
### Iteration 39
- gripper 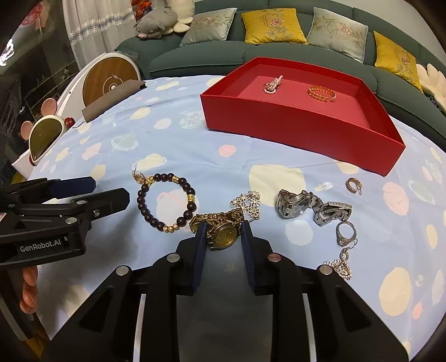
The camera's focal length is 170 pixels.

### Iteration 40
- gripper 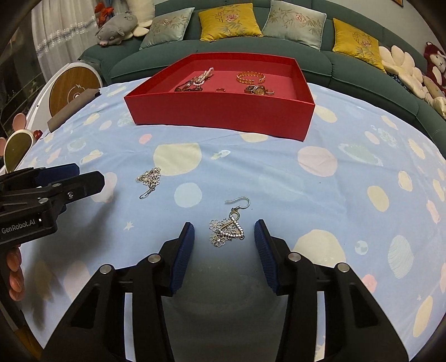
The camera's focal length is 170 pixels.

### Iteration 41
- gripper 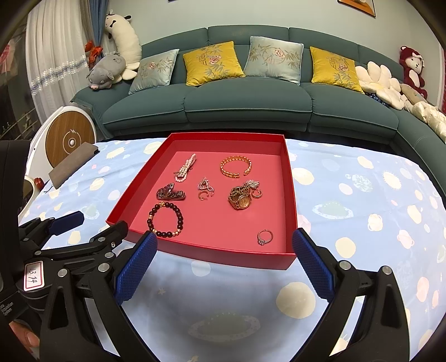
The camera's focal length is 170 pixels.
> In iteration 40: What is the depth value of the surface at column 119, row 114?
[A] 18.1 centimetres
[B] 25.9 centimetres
B
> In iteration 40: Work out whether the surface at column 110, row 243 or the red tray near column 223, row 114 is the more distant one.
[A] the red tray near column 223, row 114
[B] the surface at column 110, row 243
A
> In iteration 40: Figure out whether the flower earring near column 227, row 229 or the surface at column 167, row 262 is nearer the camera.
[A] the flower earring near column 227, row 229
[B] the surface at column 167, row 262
B
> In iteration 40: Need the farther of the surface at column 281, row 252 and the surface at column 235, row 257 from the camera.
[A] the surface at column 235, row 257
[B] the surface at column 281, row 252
A
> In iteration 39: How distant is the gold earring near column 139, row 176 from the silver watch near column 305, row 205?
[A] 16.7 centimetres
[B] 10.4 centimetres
A
